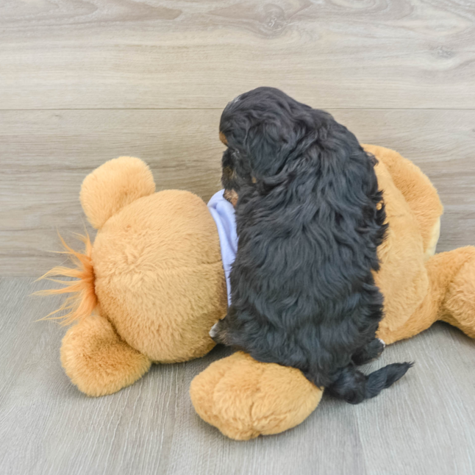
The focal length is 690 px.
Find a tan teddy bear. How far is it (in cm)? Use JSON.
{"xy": [189, 293], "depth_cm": 60.3}
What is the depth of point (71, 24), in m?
0.70
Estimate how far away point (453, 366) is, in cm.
66.4
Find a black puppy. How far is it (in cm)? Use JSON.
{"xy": [303, 244], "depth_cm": 54.1}
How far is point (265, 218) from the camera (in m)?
0.55
